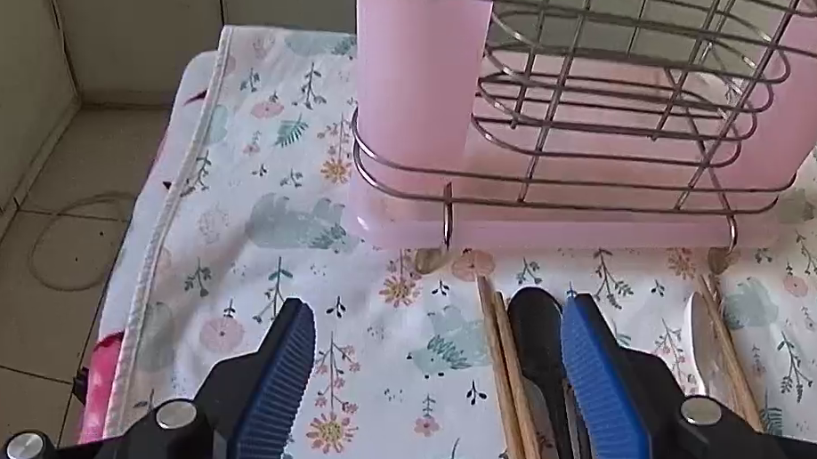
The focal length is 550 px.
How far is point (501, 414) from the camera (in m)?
0.239
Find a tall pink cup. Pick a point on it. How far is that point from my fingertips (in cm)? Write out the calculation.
Where the fingertips would meet: pixel (441, 314), depth ≈ 13.1 cm
Tall pink cup: pixel (418, 42), depth ≈ 21.7 cm
Forward = object depth − fingertip depth = 21.7 − 13.1 = 8.6 cm
Right of the fingertips ≈ -0.9 cm
Down from the fingertips ≈ -8.7 cm
Total distance = √(forward² + right² + down²) = √(8.6² + (-0.9)² + (-8.7)²) = 12.3 cm
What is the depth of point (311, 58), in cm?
40.0
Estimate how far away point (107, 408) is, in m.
0.207
